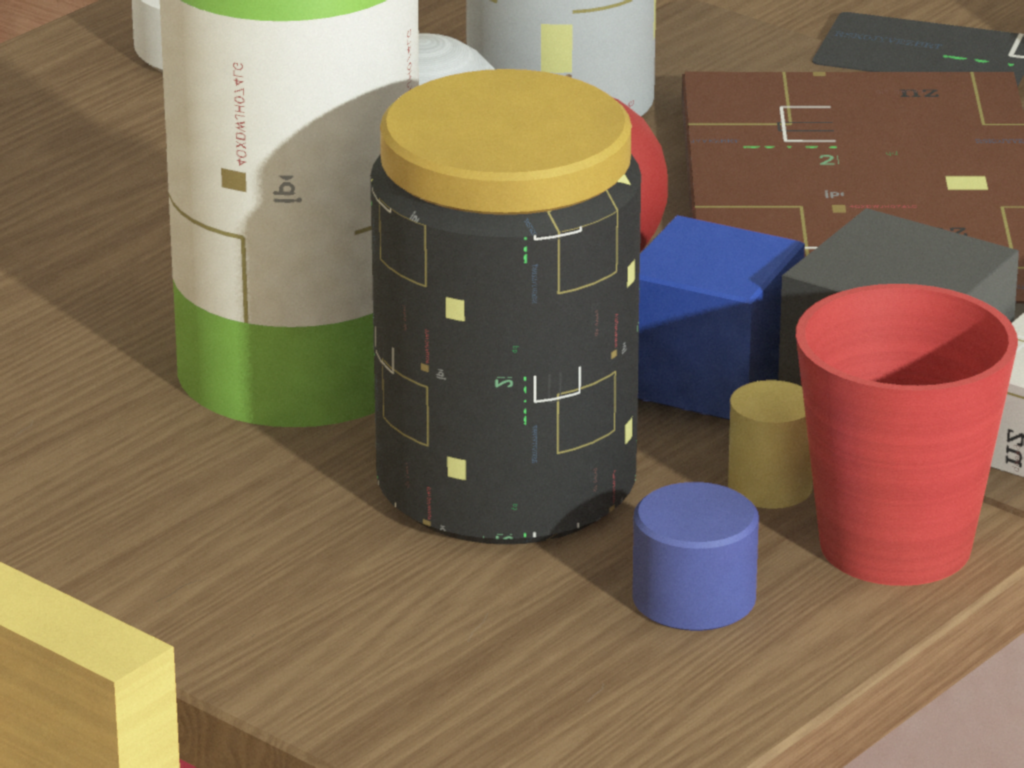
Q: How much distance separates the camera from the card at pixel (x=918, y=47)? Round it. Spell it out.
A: six feet
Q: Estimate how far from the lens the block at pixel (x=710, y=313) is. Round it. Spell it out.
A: five feet
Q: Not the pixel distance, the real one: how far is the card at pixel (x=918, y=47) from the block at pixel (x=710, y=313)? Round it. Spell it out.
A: one foot
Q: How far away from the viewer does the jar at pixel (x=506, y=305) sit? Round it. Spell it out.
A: four feet
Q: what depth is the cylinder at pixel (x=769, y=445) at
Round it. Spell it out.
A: four feet
